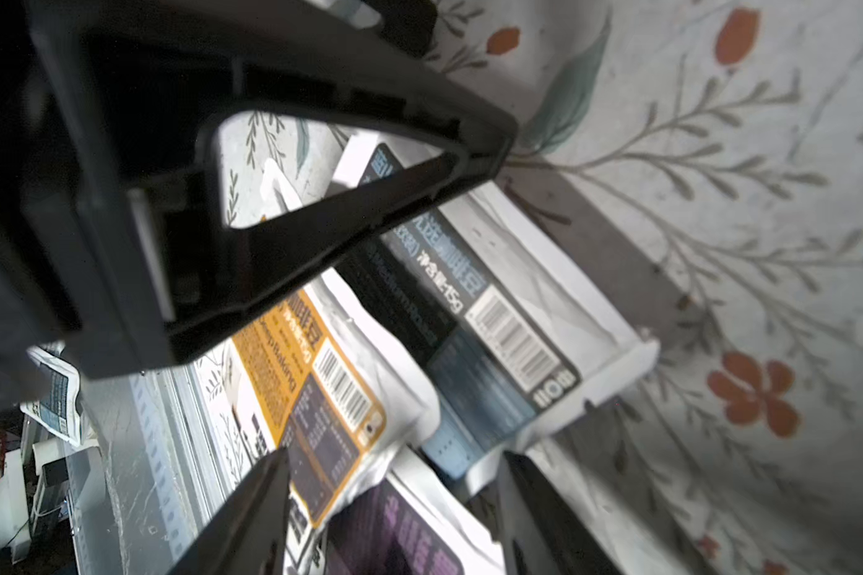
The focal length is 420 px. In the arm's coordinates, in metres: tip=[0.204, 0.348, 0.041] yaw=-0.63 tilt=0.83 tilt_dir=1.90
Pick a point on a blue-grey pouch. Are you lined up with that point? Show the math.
Blue-grey pouch: pixel (496, 340)
Where the gripper would land, going straight down: (451, 443)
Gap right in the picture ~ 0.015 m
Gap up in the picture ~ 0.028 m
Picture right, in the arm's axes = (cos(yaw), sin(yaw)) = (cos(-0.63), sin(-0.63)) = (0.808, -0.589)
Picture up, in the arm's axes = (-sin(yaw), cos(yaw)) = (0.589, 0.808)
Move = gap right * picture right + gap up * picture up = 0.015 * (0.808, -0.589) + 0.028 * (0.589, 0.808) = (0.029, 0.014) m
Target = tip + move = (0.204, 0.348) + (0.029, 0.014) = (0.233, 0.362) m
Distance to move = sqrt(0.029**2 + 0.014**2) = 0.032 m
Lined up (within 0.02 m)? 0.032 >= 0.02, so no
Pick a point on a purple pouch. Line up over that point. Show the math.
Purple pouch: pixel (394, 557)
Where the gripper would land, going straight down: (451, 443)
Gap right in the picture ~ -0.022 m
Gap up in the picture ~ -0.042 m
Picture right, in the arm's axes = (cos(yaw), sin(yaw)) = (cos(-0.63), sin(-0.63)) = (0.808, -0.589)
Picture up, in the arm's axes = (-sin(yaw), cos(yaw)) = (0.589, 0.808)
Move = gap right * picture right + gap up * picture up = -0.022 * (0.808, -0.589) + (-0.042) * (0.589, 0.808) = (-0.043, -0.021) m
Target = tip + move = (0.204, 0.348) + (-0.043, -0.021) = (0.161, 0.327) m
Distance to move = sqrt((-0.043)**2 + (-0.021)**2) = 0.048 m
Lined up already (within 0.02 m)? 0.048 >= 0.02, so no
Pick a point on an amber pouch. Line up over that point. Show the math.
Amber pouch: pixel (317, 390)
Where the gripper would land, going straight down: (451, 443)
Gap right in the picture ~ -0.035 m
Gap up in the picture ~ 0.009 m
Picture right, in the arm's axes = (cos(yaw), sin(yaw)) = (cos(-0.63), sin(-0.63)) = (0.808, -0.589)
Picture up, in the arm's axes = (-sin(yaw), cos(yaw)) = (0.589, 0.808)
Move = gap right * picture right + gap up * picture up = -0.035 * (0.808, -0.589) + 0.009 * (0.589, 0.808) = (-0.023, 0.028) m
Target = tip + move = (0.204, 0.348) + (-0.023, 0.028) = (0.181, 0.376) m
Distance to move = sqrt((-0.023)**2 + 0.028**2) = 0.036 m
Lined up already (within 0.02 m)? 0.036 >= 0.02, so no
